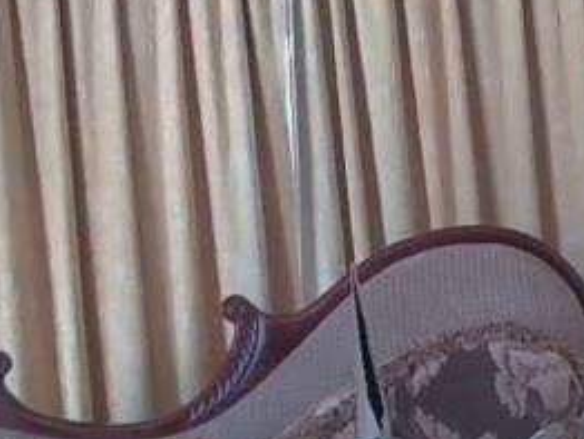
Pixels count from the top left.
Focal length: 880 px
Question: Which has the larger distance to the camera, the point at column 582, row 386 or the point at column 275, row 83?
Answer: The point at column 275, row 83

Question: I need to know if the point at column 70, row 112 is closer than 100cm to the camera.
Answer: Nope

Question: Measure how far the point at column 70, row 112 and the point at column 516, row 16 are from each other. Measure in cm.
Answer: 132cm

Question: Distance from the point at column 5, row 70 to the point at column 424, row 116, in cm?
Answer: 121cm

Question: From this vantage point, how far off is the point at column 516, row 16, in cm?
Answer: 253cm

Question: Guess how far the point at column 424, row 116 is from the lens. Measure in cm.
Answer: 253cm

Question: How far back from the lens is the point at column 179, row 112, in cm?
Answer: 253cm

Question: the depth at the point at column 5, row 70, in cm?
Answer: 257cm

